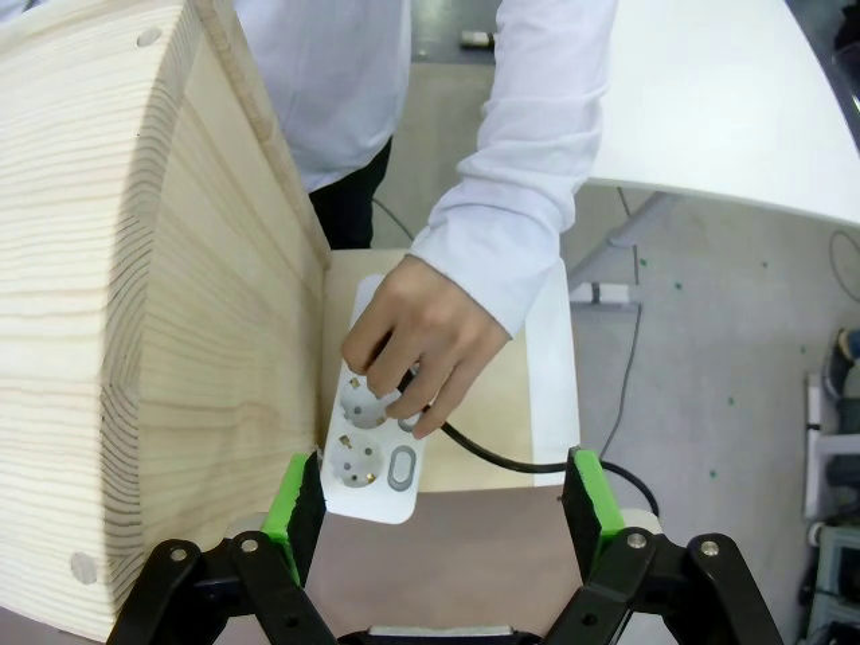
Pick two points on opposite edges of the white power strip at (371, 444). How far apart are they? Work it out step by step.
Actual size ≈ 6.7 cm
Edges: (328, 436), (422, 454)
Size in pixels = √((422 − 328)² + (454 − 436)²) = 96 px
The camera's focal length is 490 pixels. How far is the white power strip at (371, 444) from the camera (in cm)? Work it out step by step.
Depth = focal length × actual size ÷ size in pixels = 490 × 6.7 ÷ 96 = 34.2 cm
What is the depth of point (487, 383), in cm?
37.8
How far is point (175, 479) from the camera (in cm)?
12.1
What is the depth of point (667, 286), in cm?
140.3
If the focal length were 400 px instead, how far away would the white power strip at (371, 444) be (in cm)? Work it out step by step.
Depth = focal length × actual size ÷ size in pixels = 400 × 6.7 ÷ 96 = 27.9 cm
